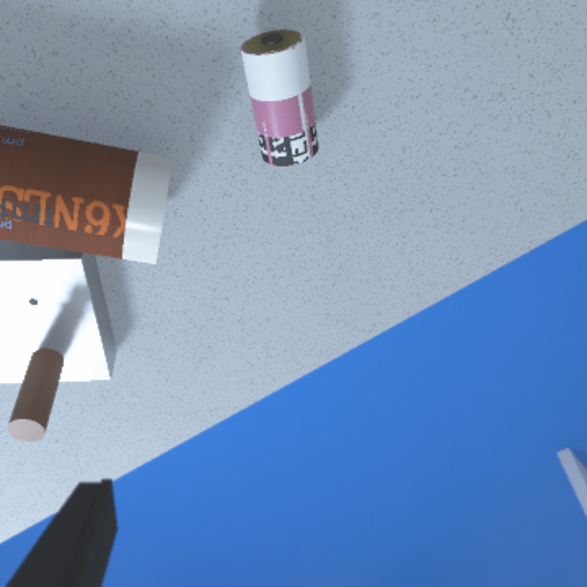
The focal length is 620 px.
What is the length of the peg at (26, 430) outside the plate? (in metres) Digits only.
0.049
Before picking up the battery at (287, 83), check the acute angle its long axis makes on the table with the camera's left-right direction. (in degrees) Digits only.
82
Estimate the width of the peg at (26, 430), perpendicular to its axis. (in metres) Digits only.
0.018
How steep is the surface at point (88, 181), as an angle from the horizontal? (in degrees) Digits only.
49
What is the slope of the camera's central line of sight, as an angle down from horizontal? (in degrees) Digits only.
49
